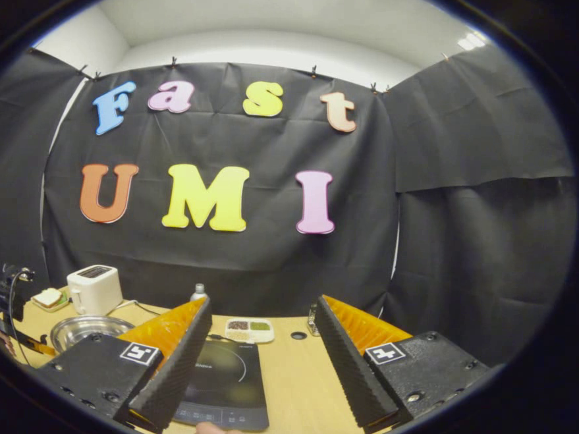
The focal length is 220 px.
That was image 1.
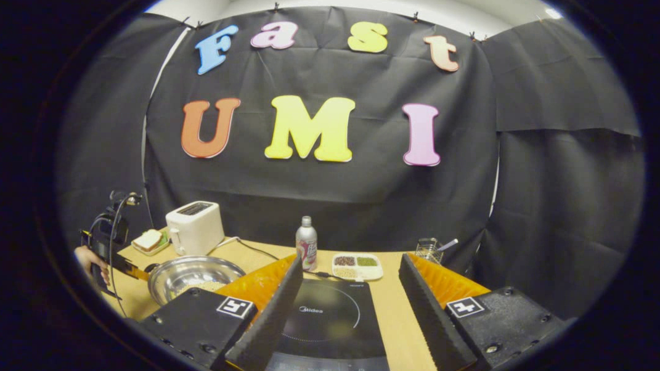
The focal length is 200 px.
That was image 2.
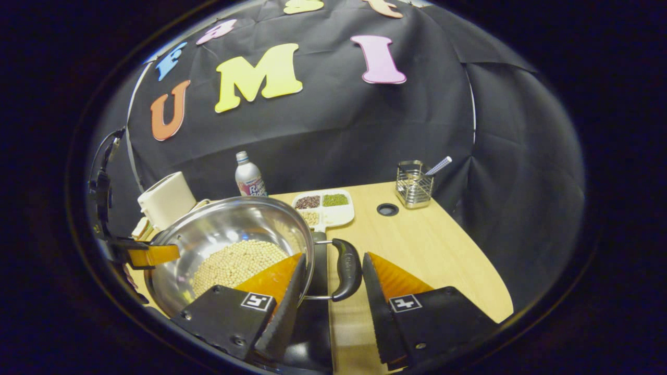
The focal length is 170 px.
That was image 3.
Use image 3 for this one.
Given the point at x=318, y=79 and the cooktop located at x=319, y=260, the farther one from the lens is the point at x=318, y=79.
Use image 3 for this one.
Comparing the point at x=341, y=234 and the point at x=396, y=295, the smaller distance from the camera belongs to the point at x=396, y=295.
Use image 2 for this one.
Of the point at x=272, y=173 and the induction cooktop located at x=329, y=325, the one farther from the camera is the point at x=272, y=173.
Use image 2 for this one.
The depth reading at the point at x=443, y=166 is 757 mm.
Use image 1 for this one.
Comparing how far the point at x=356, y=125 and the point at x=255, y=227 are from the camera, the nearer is the point at x=255, y=227.
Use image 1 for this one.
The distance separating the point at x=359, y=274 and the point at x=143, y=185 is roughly 1103 mm.
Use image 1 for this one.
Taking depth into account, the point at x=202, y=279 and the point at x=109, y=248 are 480 mm apart.
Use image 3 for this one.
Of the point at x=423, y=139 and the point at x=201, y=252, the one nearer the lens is the point at x=201, y=252.
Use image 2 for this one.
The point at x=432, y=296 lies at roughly 76 mm from the camera.
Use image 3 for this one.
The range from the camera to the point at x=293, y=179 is 634 mm.
